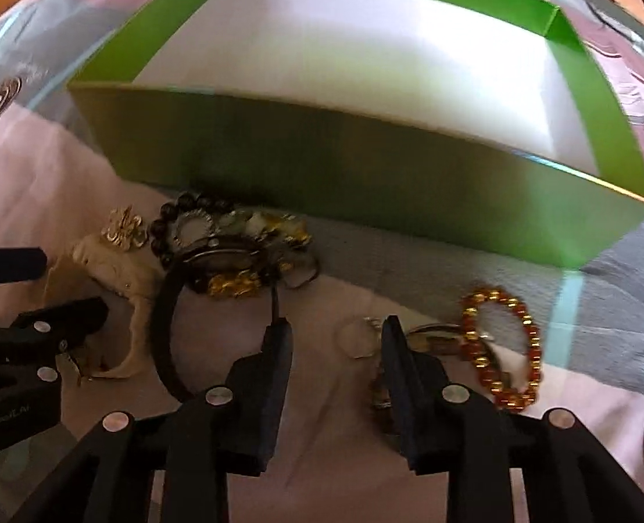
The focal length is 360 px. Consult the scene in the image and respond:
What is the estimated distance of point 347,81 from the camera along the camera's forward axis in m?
0.22

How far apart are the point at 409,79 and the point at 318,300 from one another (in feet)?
0.56

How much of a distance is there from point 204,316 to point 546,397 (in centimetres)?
16.5

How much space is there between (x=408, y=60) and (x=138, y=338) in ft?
0.82

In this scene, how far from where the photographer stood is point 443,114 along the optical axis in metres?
0.21

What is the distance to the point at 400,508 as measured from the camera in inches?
4.75

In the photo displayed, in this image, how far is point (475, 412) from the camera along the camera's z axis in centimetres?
7.1

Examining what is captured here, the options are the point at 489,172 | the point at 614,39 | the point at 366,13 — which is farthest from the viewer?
the point at 614,39

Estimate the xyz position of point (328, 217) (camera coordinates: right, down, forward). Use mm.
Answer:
(3, -21, 172)

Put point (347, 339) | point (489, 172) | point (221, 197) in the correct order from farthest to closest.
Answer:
point (221, 197) → point (347, 339) → point (489, 172)

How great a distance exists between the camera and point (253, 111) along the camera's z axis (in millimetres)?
116

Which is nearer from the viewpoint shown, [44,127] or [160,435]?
[160,435]

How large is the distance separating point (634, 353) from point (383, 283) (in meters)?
0.17

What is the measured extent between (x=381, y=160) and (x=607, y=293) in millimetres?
162

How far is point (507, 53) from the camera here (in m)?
0.24

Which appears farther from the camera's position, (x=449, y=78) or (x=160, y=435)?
(x=449, y=78)

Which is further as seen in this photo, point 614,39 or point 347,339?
point 614,39

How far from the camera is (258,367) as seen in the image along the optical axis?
0.308ft

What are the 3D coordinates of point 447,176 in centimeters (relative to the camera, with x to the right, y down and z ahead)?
(4.7, -3.2, 12.6)

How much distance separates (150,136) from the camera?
139 mm

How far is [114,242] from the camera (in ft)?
0.52

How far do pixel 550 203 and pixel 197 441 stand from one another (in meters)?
0.15

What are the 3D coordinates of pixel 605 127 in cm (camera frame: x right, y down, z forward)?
(16.1, -7.4, 14.5)
